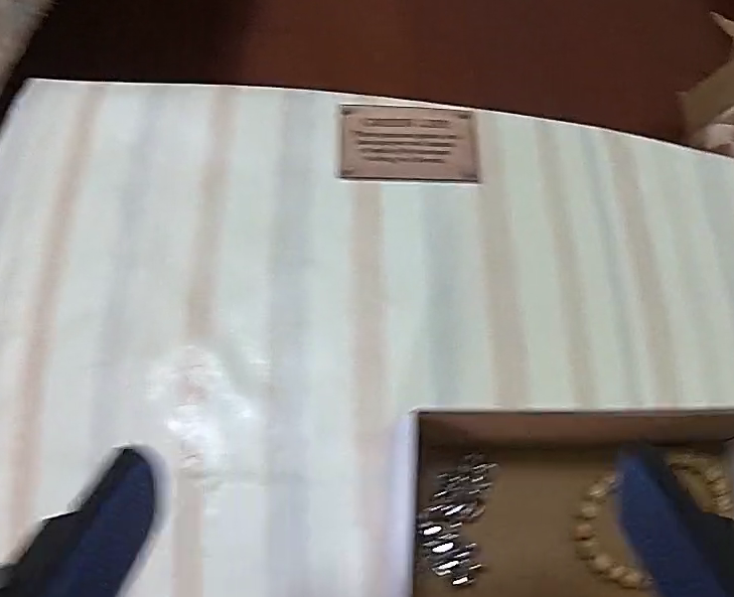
(1) Find the distance between pixel (273, 221) and the camera.
A: 30.4 centimetres
B: 53.1 centimetres
Solution: A
(2) Find the distance between pixel (614, 277) and pixel (245, 368).
A: 9.5 centimetres
B: 19.1 centimetres
Solution: B
(3) distance camera pixel (299, 533)
A: 25.0 centimetres
B: 6.9 centimetres
C: 13.2 centimetres
Solution: A
(4) In terms of distance from the camera, does pixel (191, 60) exceed pixel (614, 277)?
A: No
B: Yes
Solution: B
(5) Which object has the greater depth, pixel (245, 368) or pixel (399, 516)?
A: pixel (245, 368)
B: pixel (399, 516)
Solution: A
